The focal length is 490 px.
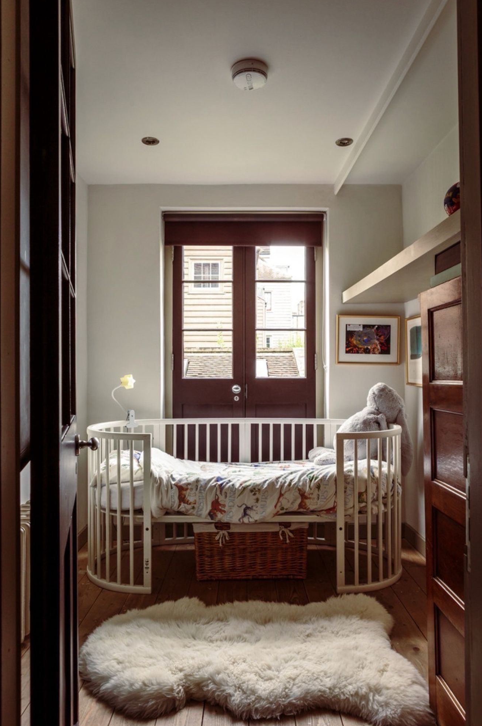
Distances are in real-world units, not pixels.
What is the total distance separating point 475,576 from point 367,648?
4.88 ft

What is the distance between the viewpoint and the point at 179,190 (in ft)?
11.7

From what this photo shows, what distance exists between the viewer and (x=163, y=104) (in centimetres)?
244

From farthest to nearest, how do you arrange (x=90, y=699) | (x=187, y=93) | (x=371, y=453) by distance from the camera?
1. (x=371, y=453)
2. (x=187, y=93)
3. (x=90, y=699)

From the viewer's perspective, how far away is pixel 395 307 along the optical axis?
357 centimetres

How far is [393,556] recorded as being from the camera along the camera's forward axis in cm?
287

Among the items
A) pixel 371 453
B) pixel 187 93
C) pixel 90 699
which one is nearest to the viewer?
pixel 90 699

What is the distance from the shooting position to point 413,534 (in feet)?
10.5

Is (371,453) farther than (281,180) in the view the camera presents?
No

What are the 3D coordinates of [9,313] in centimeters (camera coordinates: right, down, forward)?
(-31, -7, 66)

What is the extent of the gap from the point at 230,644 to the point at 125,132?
2634 mm

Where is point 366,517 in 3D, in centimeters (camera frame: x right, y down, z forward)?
(69, 86, 269)

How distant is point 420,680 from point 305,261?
9.10 feet

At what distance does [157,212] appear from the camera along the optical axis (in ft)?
11.7

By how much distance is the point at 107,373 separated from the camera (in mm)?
3525

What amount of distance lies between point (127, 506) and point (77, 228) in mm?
1855

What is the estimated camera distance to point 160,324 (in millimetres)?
3568

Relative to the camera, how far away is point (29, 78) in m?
0.83

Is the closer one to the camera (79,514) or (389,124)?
(389,124)

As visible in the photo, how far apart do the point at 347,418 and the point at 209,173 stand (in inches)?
77.3

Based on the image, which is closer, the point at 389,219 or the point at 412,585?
the point at 412,585

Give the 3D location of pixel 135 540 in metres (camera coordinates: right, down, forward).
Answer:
(-0.71, 1.19, 3.27)

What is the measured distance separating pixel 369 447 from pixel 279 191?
2.04 m
